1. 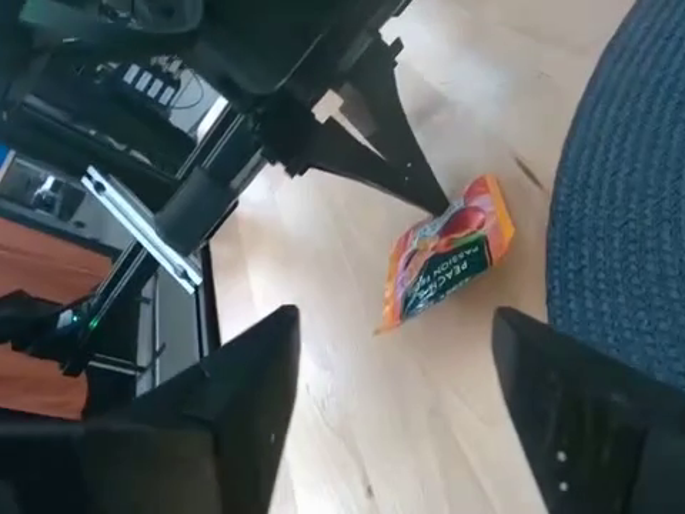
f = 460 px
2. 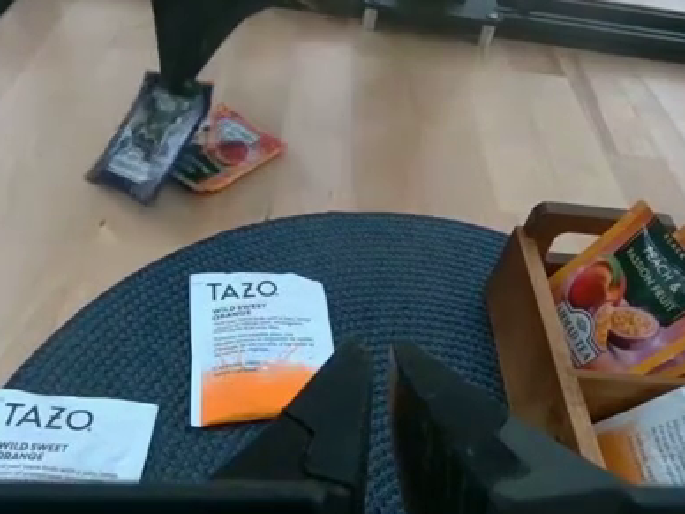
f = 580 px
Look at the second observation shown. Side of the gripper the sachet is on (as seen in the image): left
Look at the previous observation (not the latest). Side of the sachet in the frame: right.
